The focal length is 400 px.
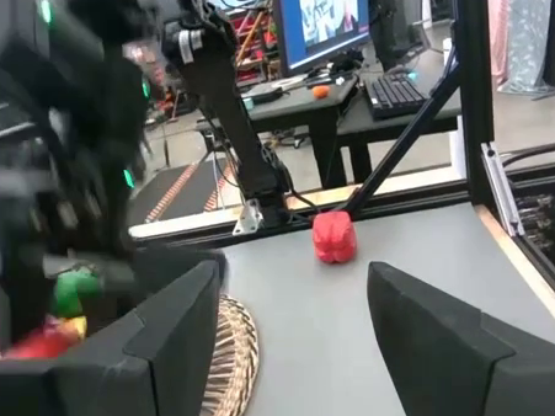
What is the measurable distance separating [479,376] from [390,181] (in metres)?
0.760

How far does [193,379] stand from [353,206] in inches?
25.38

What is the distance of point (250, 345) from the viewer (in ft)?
1.642

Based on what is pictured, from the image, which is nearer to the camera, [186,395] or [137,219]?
[186,395]

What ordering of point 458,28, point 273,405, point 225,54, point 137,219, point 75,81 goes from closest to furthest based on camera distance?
point 75,81 < point 273,405 < point 225,54 < point 458,28 < point 137,219

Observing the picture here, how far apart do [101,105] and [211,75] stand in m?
0.314

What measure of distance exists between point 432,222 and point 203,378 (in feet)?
2.056

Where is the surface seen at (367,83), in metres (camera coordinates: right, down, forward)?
(0.294, -0.411, 1.324)

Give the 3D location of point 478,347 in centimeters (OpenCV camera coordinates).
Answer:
(3.1, 2.2, 6.3)

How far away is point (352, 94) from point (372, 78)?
0.776 ft

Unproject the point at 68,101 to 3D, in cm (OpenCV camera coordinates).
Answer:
(-10.8, -5.5, 20.0)

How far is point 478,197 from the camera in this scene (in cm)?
65.8

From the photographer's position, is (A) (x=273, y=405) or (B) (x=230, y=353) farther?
(B) (x=230, y=353)

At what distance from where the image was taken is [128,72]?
9.46 inches

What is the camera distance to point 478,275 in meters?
0.519

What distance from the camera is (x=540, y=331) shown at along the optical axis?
0.421 metres

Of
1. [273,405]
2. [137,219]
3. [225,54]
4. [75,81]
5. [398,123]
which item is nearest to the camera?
[75,81]

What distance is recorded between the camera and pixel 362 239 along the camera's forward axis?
663mm

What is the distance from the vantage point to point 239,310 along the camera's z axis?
568 millimetres

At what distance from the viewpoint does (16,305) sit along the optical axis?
0.226 m

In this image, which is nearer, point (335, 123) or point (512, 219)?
point (512, 219)

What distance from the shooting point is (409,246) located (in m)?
0.609

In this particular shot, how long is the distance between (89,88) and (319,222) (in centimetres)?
46.6
